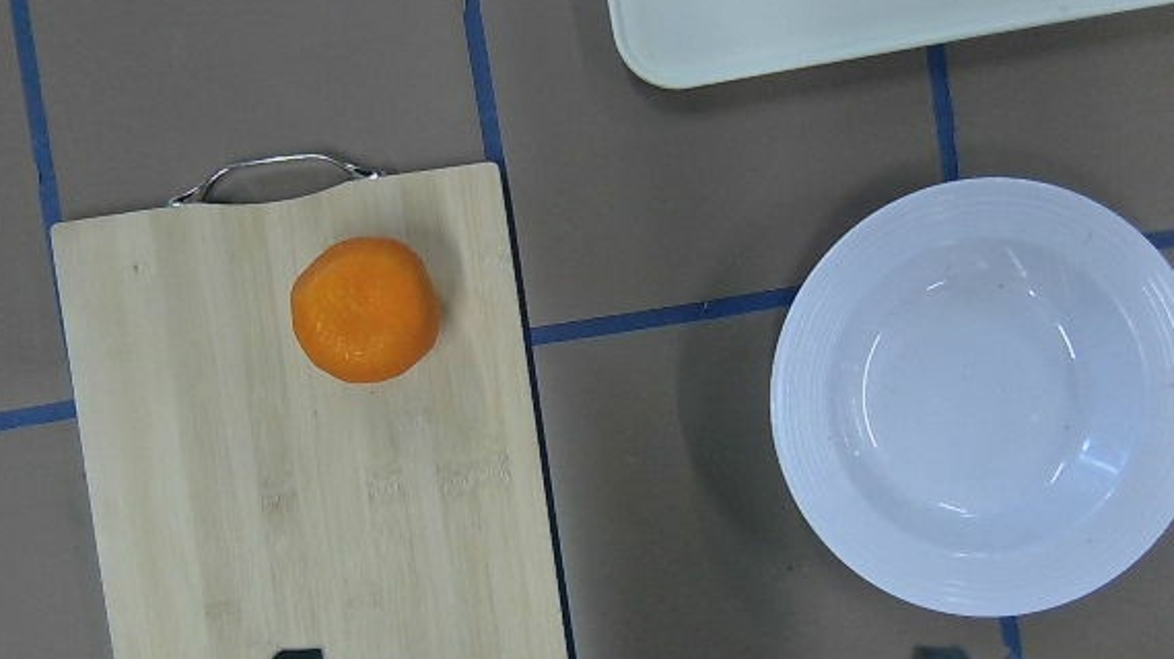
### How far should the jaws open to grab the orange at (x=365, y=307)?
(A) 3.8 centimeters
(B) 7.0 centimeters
(B)

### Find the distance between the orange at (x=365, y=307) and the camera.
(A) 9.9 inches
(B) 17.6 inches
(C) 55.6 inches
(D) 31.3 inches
(B)

